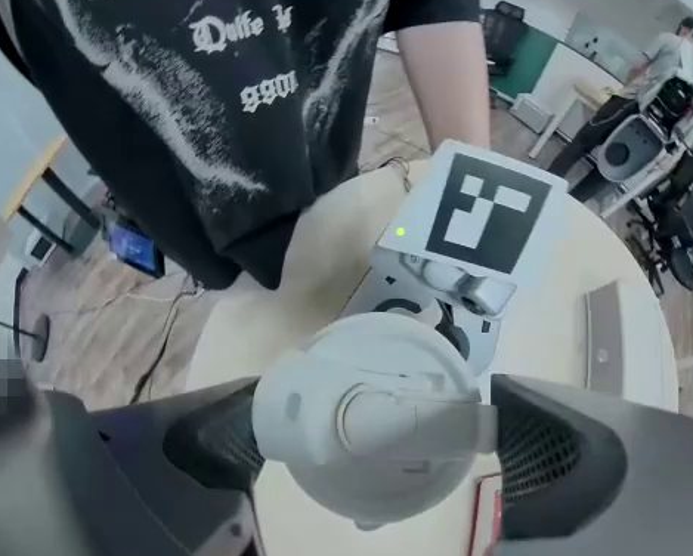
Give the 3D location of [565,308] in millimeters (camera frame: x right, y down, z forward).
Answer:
(360, 56, 266)

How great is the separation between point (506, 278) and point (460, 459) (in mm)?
93

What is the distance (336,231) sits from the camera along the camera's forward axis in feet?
1.123

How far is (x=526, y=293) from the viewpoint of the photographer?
0.284m

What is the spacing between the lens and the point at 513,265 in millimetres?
101

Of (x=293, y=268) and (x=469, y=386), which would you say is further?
(x=293, y=268)

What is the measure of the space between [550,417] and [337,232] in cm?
32.7

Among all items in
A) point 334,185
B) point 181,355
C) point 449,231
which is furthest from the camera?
point 181,355

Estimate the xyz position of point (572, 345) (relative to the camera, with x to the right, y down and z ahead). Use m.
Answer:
(0.354, 0.114, 0.242)

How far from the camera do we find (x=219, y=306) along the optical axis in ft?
0.992

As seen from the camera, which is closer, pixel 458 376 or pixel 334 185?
pixel 458 376

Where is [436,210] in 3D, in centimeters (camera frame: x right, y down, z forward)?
(4.5, -3.4, 10.4)

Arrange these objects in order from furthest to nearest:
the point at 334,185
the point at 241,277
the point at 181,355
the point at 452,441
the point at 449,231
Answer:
the point at 181,355 > the point at 334,185 > the point at 241,277 > the point at 449,231 > the point at 452,441

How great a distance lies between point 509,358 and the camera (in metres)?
0.250

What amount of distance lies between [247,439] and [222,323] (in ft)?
0.865

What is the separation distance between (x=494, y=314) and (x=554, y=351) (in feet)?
0.908

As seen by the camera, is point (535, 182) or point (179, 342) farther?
point (179, 342)

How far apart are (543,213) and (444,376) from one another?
0.094 meters

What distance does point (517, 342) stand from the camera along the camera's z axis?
10.13 inches

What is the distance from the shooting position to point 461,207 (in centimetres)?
9.8

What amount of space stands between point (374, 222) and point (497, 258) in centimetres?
25.8

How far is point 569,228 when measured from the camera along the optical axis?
32.7 cm

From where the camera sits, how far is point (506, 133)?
1598 millimetres
